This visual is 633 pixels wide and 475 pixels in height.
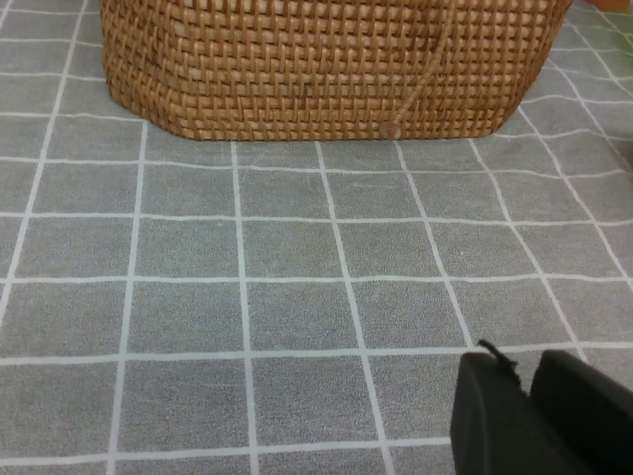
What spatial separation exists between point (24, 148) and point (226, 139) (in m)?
0.106

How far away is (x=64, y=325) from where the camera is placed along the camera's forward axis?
23.0 centimetres

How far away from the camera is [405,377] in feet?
0.793

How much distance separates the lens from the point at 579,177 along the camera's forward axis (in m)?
0.370

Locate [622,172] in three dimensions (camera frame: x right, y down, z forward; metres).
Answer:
(0.189, -0.040, 0.382)

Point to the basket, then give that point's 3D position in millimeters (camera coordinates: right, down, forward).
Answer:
[322,66], at (3, -90, 317)

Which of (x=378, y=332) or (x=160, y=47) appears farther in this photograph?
(x=160, y=47)

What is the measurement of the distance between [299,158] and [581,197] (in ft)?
0.543

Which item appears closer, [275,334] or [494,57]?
[275,334]

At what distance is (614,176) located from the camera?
37.8 centimetres

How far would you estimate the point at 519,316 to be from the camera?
0.277 meters

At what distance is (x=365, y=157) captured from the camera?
348mm

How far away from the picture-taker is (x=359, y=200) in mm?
319

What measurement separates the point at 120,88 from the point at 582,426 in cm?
30.2

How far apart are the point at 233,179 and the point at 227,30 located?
74mm

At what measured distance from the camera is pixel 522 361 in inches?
10.20

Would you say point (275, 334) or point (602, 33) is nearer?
point (275, 334)

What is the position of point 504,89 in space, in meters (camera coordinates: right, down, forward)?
(0.110, -0.087, 0.357)
